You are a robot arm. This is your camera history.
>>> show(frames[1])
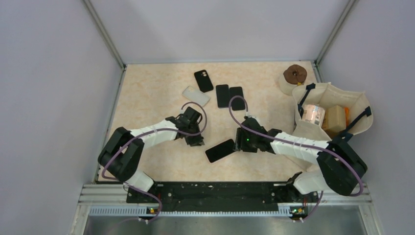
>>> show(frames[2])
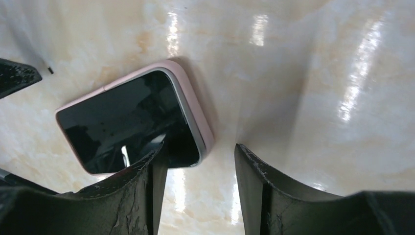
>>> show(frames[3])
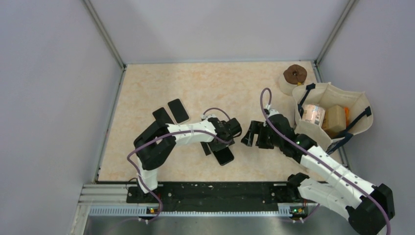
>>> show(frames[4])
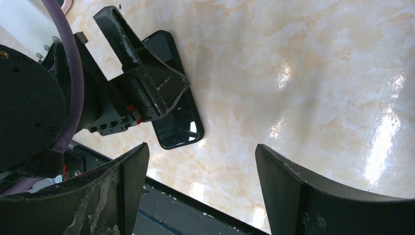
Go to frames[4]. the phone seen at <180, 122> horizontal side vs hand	left
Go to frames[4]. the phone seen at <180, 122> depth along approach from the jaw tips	10 centimetres
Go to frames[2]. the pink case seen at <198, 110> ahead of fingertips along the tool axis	2 centimetres
